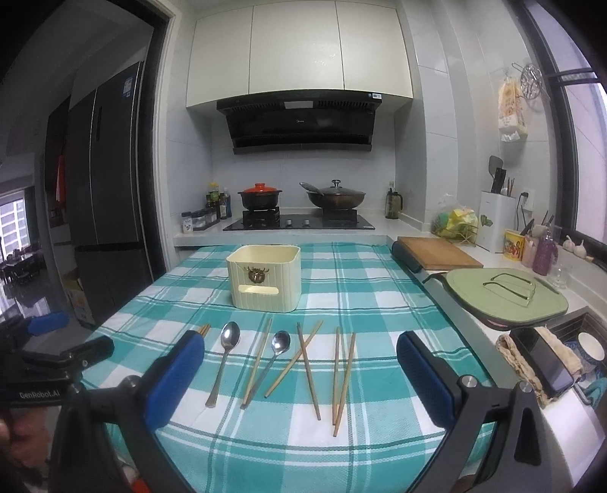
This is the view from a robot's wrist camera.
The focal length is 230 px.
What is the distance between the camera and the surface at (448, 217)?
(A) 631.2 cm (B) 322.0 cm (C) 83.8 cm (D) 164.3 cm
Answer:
C
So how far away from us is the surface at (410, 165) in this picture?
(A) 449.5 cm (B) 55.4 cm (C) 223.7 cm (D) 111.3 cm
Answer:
D
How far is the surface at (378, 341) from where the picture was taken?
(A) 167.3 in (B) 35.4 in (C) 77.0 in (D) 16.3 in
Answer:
D
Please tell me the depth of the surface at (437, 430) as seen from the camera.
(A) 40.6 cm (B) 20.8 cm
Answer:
B
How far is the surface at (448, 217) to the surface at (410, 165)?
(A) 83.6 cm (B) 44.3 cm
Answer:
B
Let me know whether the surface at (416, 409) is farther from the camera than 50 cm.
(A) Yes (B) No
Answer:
B
